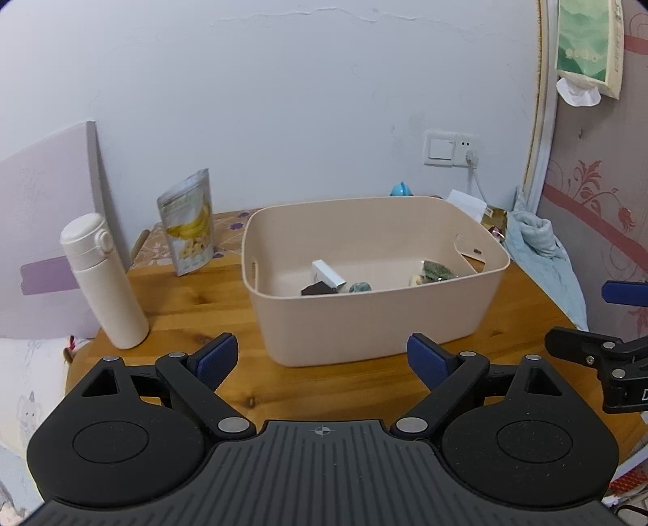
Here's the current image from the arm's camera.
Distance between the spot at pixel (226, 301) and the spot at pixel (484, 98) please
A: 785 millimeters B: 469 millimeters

A

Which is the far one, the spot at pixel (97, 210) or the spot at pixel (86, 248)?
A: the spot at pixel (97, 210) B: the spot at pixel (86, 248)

A

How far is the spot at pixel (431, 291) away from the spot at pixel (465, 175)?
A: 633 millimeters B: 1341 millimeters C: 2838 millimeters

A

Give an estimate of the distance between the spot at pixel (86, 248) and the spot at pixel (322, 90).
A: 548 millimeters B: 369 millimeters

A

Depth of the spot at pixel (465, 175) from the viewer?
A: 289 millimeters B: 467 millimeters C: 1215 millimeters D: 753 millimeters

D

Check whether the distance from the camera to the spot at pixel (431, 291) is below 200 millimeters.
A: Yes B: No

B

